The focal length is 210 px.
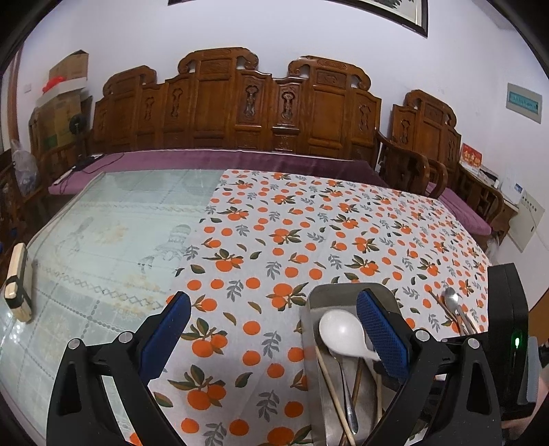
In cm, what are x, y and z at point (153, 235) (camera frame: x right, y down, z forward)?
(-24.1, 0.4, 37.2)

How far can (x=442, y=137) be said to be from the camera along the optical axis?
1.073 metres

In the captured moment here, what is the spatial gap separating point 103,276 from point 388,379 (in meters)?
0.459

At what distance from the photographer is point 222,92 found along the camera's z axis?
1.043 m

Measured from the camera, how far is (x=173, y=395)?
16.4 centimetres

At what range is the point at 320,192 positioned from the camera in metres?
0.563

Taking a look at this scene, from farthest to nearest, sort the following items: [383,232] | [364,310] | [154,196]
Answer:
1. [154,196]
2. [383,232]
3. [364,310]

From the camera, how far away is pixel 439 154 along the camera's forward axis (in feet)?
3.709

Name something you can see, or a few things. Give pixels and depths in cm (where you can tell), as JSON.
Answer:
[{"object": "orange-print tablecloth", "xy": [275, 240], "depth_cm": 38.9}, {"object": "metal spoon", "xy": [348, 395], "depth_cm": 18.1}, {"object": "carved wooden bench", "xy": [223, 103], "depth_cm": 107.2}, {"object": "white spoon", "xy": [340, 333], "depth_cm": 22.2}, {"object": "wooden block", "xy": [17, 281]}]

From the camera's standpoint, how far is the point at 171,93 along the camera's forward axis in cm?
102.2

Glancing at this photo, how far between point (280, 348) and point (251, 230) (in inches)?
9.22

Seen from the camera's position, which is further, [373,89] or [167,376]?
[373,89]

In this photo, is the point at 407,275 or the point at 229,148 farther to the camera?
the point at 229,148

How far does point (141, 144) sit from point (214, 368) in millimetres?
1476

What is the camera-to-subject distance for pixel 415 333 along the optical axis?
6.6 centimetres

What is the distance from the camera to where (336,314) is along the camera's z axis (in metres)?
0.242

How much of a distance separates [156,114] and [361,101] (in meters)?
1.321

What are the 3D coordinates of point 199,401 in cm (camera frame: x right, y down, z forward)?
(-8.2, 18.4, 16.5)
